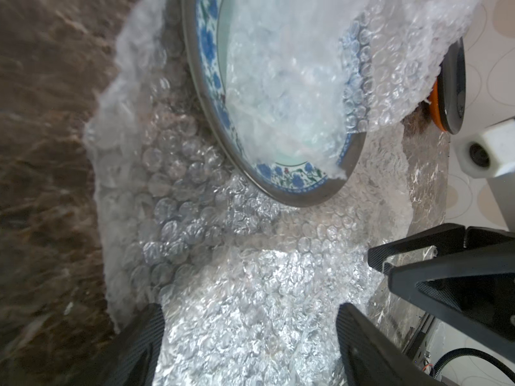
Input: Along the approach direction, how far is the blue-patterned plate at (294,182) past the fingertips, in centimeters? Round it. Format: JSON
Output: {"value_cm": 6}
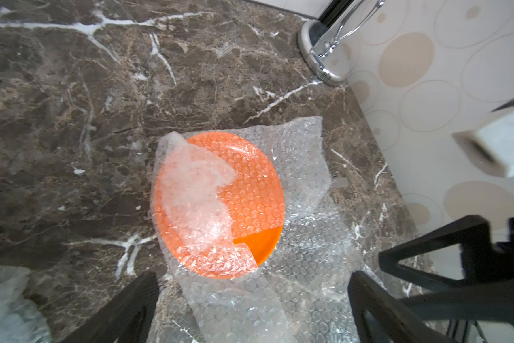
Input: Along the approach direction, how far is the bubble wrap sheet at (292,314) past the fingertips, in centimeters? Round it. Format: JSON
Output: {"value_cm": 7}
